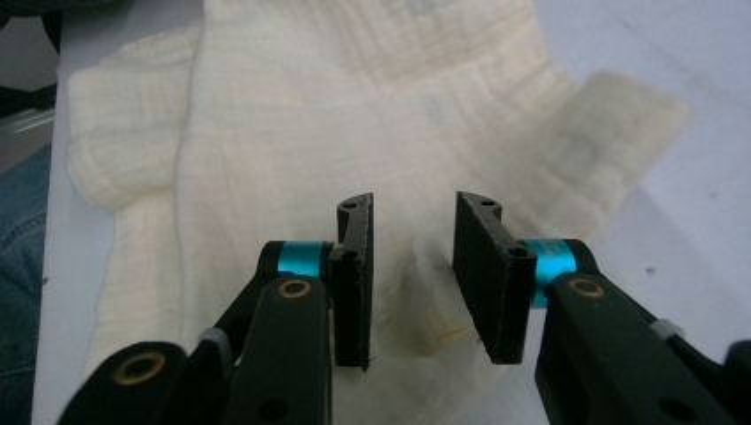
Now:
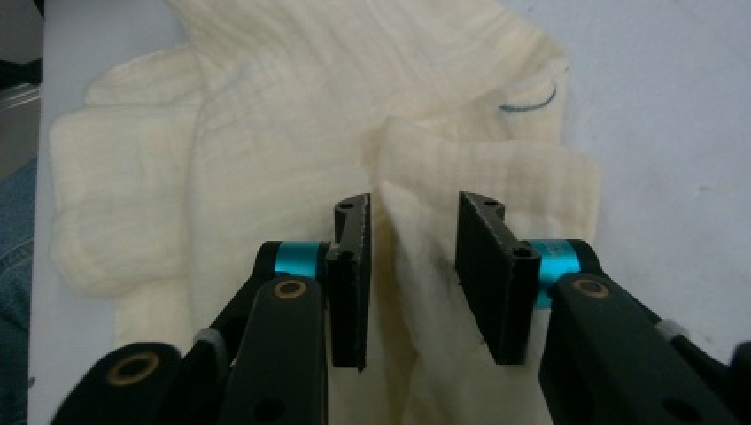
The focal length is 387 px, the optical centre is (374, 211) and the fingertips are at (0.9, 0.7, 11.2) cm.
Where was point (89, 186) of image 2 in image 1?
[98, 119]
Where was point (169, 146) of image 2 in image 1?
[164, 94]
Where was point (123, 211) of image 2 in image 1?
[125, 135]
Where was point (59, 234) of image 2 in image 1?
[73, 153]
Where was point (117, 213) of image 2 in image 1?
[121, 136]
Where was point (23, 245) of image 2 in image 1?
[34, 216]
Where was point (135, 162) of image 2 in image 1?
[136, 103]
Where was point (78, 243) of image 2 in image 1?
[89, 156]
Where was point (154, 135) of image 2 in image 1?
[152, 86]
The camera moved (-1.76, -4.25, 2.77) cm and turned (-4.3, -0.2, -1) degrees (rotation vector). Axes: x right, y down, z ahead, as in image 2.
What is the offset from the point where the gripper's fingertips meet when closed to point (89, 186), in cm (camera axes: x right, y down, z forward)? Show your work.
In image 1: (98, 119)
Lens distortion: small
With the camera's turn undone = (98, 119) rotated by (4.3, 0.2, 1) degrees = (96, 83)
Parallax in y = 83 - 186 = -103 px
Pixels from centre = 83 - 211 = -128 px
Depth = (focal length * move down - pixels from centre * move ahead) / parallax = (387 * (-4.25) - (-128) * 2.77) / (-103) = (-1644.75 - (-354.56)) / (-103) = -1290.19 / (-103) = 12.5 cm
Right of the camera: about -9.4 cm
Down from the camera: about -0.8 cm
From the fingertips = (right, down, depth) - fingertips = (-9.4, -0.8, 12.5) - (0.9, 0.7, 11.2) = (-10.3, -1.5, 1.3) cm
Would the fingertips close on that exact spot? no
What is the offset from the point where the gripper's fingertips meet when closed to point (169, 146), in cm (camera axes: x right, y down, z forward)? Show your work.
In image 1: (164, 94)
Lens distortion: small
With the camera's turn undone = (164, 94) rotated by (4.3, 0.2, 1) degrees = (163, 58)
Parallax in y = 58 - 146 = -88 px
Pixels from centre = 58 - 211 = -153 px
Depth = (focal length * move down - pixels from centre * move ahead) / parallax = (387 * (-4.25) - (-153) * 2.77) / (-88) = (-1644.75 - (-423.81)) / (-88) = -1220.94 / (-88) = 13.9 cm
Right of the camera: about -7.5 cm
Down from the camera: about -2.4 cm
From the fingertips = (right, down, depth) - fingertips = (-7.5, -2.4, 13.9) - (0.9, 0.7, 11.2) = (-8.4, -3.1, 2.7) cm
Would the fingertips close on that exact spot? no
